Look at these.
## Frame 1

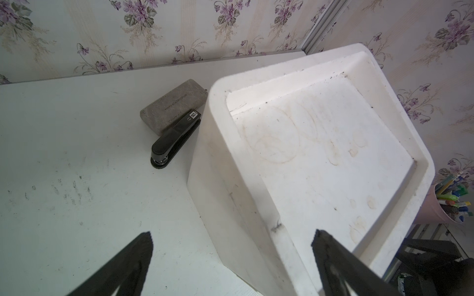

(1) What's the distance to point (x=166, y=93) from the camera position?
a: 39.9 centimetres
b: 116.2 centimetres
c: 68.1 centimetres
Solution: a
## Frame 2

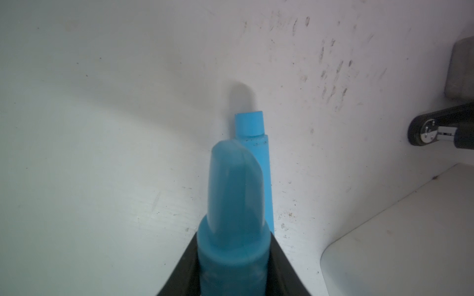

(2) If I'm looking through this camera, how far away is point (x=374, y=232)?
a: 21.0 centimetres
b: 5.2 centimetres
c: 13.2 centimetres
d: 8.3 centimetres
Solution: a
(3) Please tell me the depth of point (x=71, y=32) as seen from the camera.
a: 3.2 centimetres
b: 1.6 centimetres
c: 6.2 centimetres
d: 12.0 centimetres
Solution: d
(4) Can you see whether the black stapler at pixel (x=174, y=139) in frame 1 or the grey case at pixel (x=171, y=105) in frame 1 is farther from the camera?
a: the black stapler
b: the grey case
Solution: b
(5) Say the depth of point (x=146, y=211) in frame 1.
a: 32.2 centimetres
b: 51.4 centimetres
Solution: a
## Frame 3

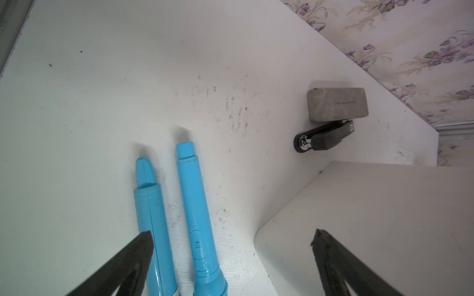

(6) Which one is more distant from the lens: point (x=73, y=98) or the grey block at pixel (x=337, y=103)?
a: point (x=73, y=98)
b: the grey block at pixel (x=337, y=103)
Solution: b
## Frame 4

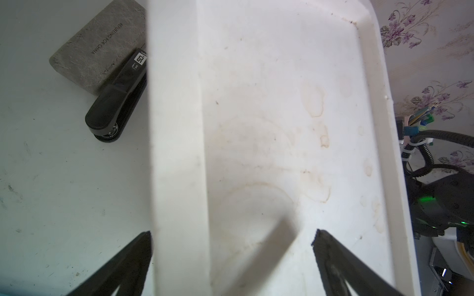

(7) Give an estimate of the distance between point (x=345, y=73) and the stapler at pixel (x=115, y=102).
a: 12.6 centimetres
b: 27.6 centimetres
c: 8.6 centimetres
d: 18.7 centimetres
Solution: b
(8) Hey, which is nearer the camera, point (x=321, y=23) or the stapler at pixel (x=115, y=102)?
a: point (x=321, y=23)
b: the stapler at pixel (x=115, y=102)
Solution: a
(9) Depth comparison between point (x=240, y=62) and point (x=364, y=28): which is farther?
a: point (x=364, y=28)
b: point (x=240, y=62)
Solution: a
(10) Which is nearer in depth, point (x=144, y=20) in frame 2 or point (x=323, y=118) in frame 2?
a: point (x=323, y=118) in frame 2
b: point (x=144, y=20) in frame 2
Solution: b
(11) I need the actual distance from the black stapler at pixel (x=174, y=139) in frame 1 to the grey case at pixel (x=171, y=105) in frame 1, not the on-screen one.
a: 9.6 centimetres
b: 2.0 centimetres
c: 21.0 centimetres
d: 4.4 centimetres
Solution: a
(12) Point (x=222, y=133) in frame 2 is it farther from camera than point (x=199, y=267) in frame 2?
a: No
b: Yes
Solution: b
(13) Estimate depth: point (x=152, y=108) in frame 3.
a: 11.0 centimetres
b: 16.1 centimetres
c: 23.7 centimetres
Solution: c
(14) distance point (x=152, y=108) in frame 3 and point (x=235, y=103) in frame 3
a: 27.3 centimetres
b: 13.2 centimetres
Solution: b
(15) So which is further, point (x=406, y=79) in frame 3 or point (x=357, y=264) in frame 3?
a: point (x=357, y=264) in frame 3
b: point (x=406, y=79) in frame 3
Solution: b
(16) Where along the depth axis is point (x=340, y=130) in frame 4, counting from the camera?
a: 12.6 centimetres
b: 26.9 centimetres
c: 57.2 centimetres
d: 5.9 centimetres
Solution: a
